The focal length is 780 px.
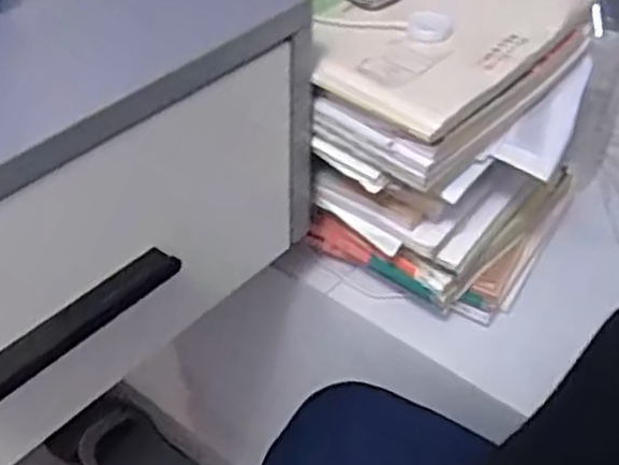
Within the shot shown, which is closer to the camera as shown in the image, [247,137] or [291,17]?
[291,17]

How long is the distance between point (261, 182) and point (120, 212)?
0.099 m

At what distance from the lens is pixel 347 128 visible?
52.0 centimetres

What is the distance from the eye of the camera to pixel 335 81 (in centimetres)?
49.9

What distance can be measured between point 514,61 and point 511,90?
0.77 inches

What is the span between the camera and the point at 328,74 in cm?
50.4

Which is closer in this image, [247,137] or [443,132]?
[443,132]

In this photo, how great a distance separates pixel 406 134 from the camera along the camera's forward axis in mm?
485

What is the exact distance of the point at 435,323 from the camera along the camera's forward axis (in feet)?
2.048

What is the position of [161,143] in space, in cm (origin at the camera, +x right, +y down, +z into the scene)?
(-9.9, -6.0, 52.6)

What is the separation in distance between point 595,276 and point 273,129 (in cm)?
31.7

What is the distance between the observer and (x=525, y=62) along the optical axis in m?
0.526

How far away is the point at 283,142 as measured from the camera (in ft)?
1.738

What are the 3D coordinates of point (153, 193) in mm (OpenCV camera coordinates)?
(-106, -27, 541)

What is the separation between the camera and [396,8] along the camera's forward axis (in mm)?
570

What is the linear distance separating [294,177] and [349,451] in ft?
0.620

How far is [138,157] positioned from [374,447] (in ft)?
0.804

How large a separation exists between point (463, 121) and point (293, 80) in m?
0.112

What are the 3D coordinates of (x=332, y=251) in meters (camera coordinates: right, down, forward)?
(0.019, 0.016, 0.654)

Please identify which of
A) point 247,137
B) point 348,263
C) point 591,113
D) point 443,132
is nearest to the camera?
point 443,132

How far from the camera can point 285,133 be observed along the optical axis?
52.7 centimetres

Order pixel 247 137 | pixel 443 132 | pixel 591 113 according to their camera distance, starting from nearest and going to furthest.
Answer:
pixel 443 132, pixel 247 137, pixel 591 113

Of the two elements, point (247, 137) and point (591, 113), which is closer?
point (247, 137)
